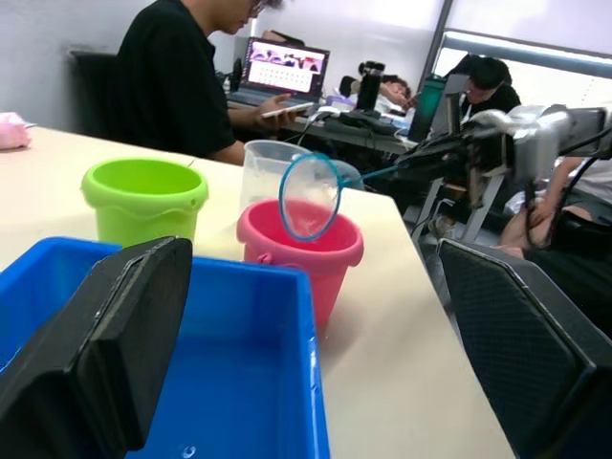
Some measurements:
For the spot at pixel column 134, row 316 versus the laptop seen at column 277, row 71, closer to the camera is the spot at pixel column 134, row 316.
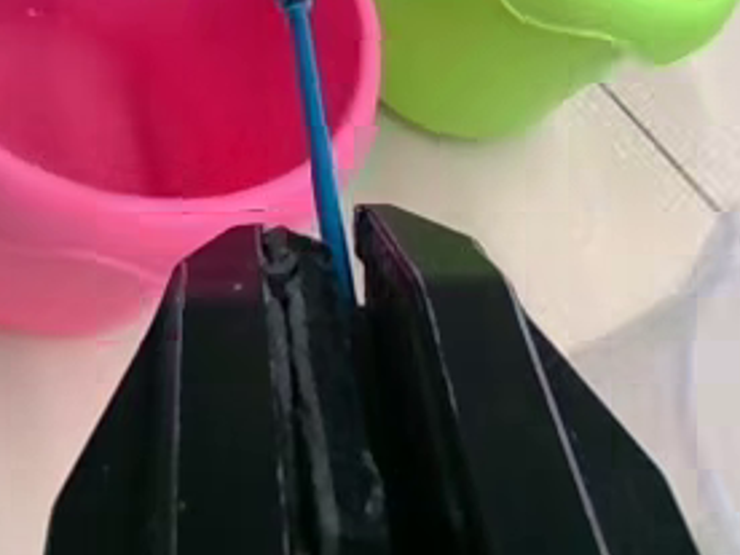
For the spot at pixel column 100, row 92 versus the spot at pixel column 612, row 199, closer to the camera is the spot at pixel column 100, row 92.
